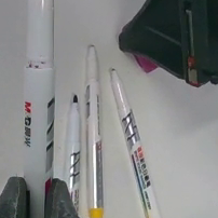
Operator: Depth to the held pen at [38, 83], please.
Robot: The held pen at [38, 83] appears at a camera distance of 121 millimetres.
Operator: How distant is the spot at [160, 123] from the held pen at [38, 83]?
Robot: The real-world distance between the held pen at [38, 83] and the spot at [160, 123] is approximately 226 millimetres.
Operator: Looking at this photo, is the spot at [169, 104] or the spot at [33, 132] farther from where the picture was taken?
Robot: Out of the spot at [169, 104] and the spot at [33, 132], the one further from the camera is the spot at [169, 104].
